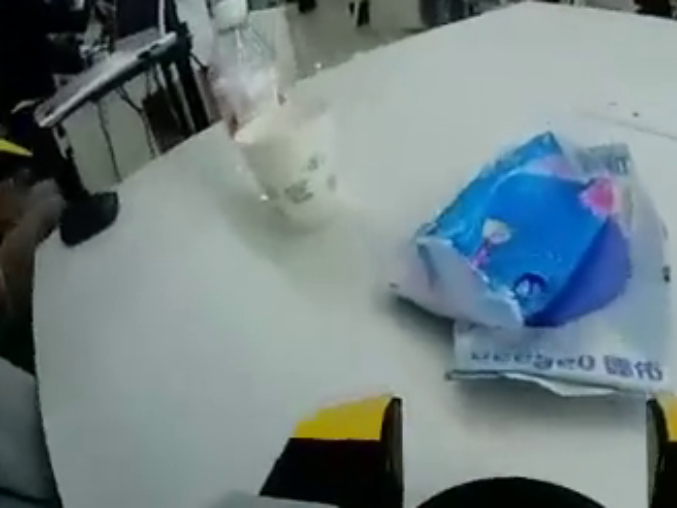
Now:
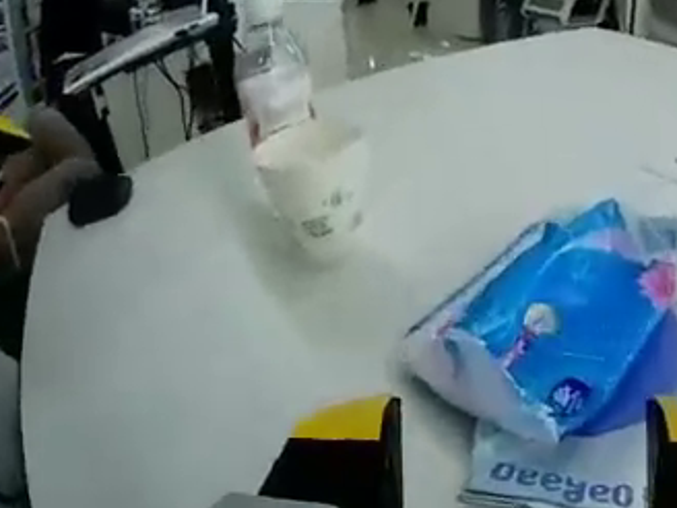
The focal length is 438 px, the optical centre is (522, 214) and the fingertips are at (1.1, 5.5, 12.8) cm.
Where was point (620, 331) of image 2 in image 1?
[567, 236]
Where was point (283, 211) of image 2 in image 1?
[267, 183]
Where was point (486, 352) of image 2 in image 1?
[454, 254]
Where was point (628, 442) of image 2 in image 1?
[586, 325]
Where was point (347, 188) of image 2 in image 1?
[321, 153]
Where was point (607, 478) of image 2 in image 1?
[572, 352]
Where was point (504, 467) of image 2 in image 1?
[481, 352]
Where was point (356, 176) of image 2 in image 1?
[327, 144]
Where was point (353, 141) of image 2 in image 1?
[322, 113]
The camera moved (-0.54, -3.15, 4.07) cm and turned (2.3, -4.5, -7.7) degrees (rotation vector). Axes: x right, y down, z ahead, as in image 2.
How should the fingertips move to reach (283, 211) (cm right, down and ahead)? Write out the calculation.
Match in image 1: (267, 183)
Lens distortion: too large to triangulate
Depth by eye ~ 24.5 cm
Right of the camera ~ -15.0 cm
Down from the camera ~ -0.2 cm
Offset = (right, down, depth) - fingertips = (-15.0, -0.2, 24.5) - (1.1, 5.5, 12.8) = (-16.1, -5.7, 11.7) cm
Between the fingers? no
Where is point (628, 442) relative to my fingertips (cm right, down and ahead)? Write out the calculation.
Match in image 1: (586, 325)
Lens distortion: too large to triangulate
Depth by eye ~ 16.7 cm
Right of the camera ~ 4.6 cm
Down from the camera ~ 9.9 cm
Offset = (right, down, depth) - fingertips = (4.6, 9.9, 16.7) - (1.1, 5.5, 12.8) = (3.5, 4.4, 3.9) cm
Between the fingers? no
